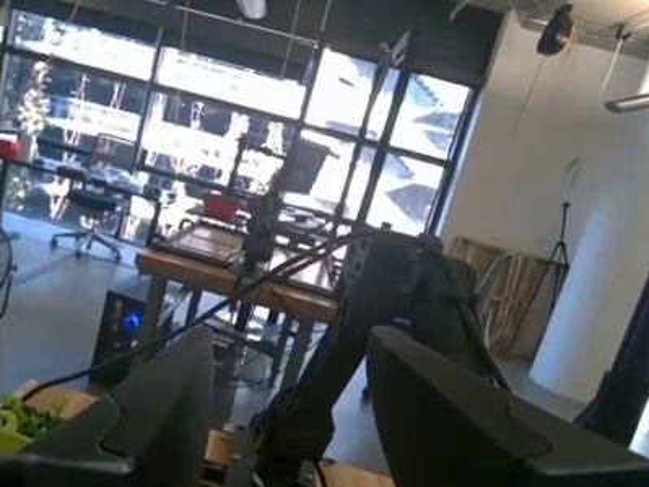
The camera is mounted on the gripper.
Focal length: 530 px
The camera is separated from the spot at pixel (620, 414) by 64 cm.
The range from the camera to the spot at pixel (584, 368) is 397 cm.
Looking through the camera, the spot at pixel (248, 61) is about 450 cm away.
